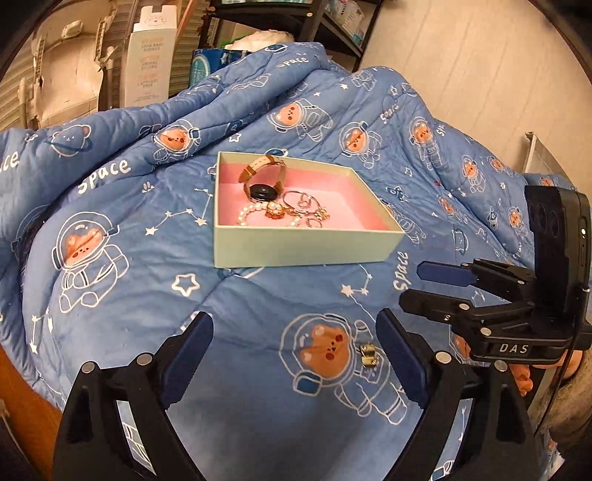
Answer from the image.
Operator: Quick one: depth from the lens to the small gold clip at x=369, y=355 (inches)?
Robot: Estimated at 6.7 inches.
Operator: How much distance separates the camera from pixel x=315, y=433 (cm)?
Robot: Somewhere near 11.1 centimeters.
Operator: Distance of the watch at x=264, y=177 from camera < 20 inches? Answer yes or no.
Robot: yes
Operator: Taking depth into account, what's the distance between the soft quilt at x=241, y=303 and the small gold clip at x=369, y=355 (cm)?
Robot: Around 11.6 centimeters.
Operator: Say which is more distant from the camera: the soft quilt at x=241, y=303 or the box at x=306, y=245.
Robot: The box sits farther back.
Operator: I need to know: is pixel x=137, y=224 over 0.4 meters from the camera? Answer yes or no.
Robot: no
